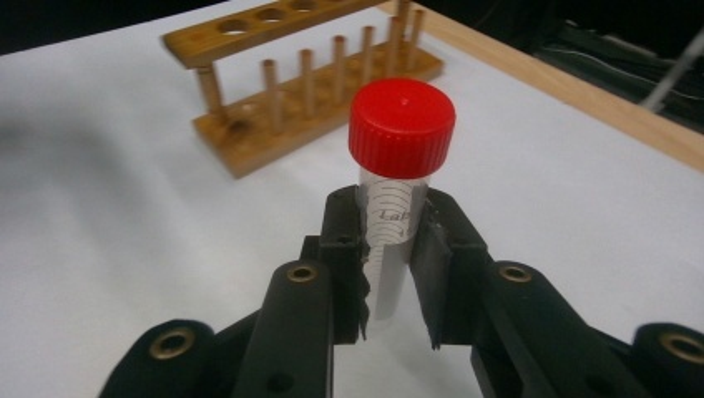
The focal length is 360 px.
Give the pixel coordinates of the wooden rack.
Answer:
[316, 82]

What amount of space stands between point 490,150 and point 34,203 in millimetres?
342

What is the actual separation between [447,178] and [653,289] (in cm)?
14.7

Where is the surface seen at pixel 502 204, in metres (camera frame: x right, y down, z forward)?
(0.111, 0.005, 0.264)

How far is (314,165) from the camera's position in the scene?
11.14 inches

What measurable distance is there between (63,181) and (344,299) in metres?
0.278

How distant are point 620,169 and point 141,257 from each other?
361mm

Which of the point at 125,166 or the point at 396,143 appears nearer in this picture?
the point at 396,143

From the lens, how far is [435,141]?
6.2 cm

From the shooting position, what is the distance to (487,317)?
0.072 m

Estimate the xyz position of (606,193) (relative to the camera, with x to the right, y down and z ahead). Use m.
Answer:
(0.197, -0.004, 0.276)

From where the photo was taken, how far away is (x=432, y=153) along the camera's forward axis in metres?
0.065

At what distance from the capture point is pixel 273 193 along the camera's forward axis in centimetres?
26.3

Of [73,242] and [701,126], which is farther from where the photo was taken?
[701,126]

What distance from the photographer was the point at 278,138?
0.914 ft

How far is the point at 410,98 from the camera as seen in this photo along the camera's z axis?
0.064 m

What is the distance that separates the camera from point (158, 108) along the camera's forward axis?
0.319 meters

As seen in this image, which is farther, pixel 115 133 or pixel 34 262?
pixel 115 133

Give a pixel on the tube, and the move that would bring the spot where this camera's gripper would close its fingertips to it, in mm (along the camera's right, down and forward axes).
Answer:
(389, 206), offset (-1, -5, -35)
